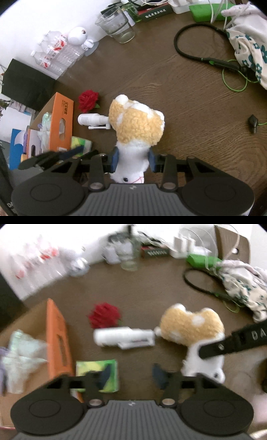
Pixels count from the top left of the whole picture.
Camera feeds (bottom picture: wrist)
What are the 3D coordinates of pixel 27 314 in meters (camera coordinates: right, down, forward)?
(-0.233, -0.048, 0.200)

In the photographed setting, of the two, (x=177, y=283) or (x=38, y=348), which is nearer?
(x=38, y=348)

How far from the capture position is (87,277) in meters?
0.364

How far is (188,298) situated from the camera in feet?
0.877

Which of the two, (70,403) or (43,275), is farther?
(43,275)

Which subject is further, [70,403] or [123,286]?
[123,286]

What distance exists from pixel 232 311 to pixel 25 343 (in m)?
0.480

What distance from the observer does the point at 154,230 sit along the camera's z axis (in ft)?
1.257

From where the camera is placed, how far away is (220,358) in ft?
0.436

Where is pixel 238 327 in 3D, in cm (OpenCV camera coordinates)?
(24.3, -1.9, 21.0)

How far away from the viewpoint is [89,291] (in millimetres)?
319

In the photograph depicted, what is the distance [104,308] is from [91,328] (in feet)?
0.176

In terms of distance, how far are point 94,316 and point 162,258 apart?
357 mm

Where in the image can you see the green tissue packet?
(93,368)

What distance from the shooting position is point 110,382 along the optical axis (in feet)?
0.462

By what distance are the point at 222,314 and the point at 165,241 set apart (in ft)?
1.305

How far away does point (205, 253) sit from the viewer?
0.385 m

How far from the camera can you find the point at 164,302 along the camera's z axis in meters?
0.264
